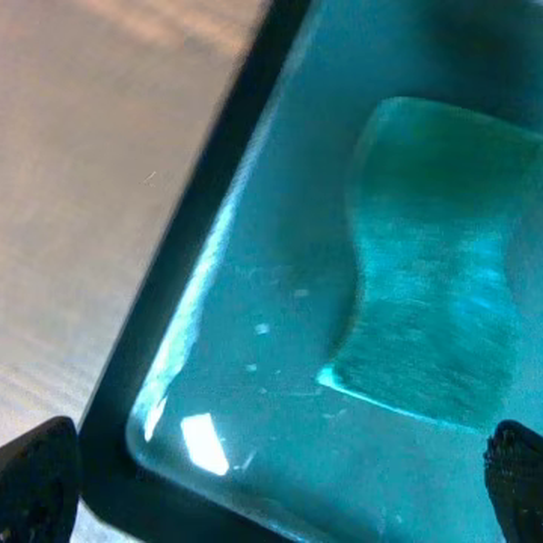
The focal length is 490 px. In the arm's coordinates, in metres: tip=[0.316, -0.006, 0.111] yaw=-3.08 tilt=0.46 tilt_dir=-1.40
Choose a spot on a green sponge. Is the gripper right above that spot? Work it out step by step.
Green sponge: at (432, 287)
Going straight down, the gripper lands at: (296, 351)
Offset right in the picture ~ 0.050 m
Offset up in the picture ~ 0.029 m
Picture right, in the arm's axes = (cos(yaw), sin(yaw)) = (cos(-3.08), sin(-3.08)) = (-0.998, -0.062)
Picture up, in the arm's axes = (-sin(yaw), cos(yaw)) = (0.062, -0.998)
Move = offset right * picture right + offset up * picture up = 0.050 * (-0.998, -0.062) + 0.029 * (0.062, -0.998) = (-0.048, -0.032) m
New position = tip + move = (0.316, -0.006) + (-0.048, -0.032) = (0.268, -0.038) m
Distance to move = sqrt((-0.048)**2 + (-0.032)**2) = 0.058 m
Lined up (within 0.02 m)? 0.058 >= 0.02, so no
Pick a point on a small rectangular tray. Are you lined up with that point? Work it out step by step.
Small rectangular tray: at (249, 376)
Going straight down, the gripper lands at: (296, 351)
Offset right in the picture ~ -0.021 m
Offset up in the picture ~ -0.011 m
Picture right, in the arm's axes = (cos(yaw), sin(yaw)) = (cos(-3.08), sin(-3.08)) = (-0.998, -0.062)
Picture up, in the arm's axes = (-sin(yaw), cos(yaw)) = (0.062, -0.998)
Move = offset right * picture right + offset up * picture up = -0.021 * (-0.998, -0.062) + (-0.011) * (0.062, -0.998) = (0.020, 0.012) m
New position = tip + move = (0.316, -0.006) + (0.020, 0.012) = (0.336, 0.006) m
Distance to move = sqrt(0.020**2 + 0.012**2) = 0.023 m
Lined up (within 0.02 m)? 0.023 >= 0.02, so no
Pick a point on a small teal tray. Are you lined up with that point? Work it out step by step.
Small teal tray: at (249, 326)
Going straight down, the gripper lands at: (296, 351)
Offset right in the picture ~ -0.020 m
Offset up in the picture ~ 0.010 m
Picture right, in the arm's axes = (cos(yaw), sin(yaw)) = (cos(-3.08), sin(-3.08)) = (-0.998, -0.062)
Picture up, in the arm's axes = (-sin(yaw), cos(yaw)) = (0.062, -0.998)
Move = offset right * picture right + offset up * picture up = -0.020 * (-0.998, -0.062) + 0.010 * (0.062, -0.998) = (0.021, -0.009) m
New position = tip + move = (0.316, -0.006) + (0.021, -0.009) = (0.337, -0.015) m
Distance to move = sqrt(0.021**2 + (-0.009)**2) = 0.023 m
Lined up (within 0.02 m)? 0.023 >= 0.02, so no
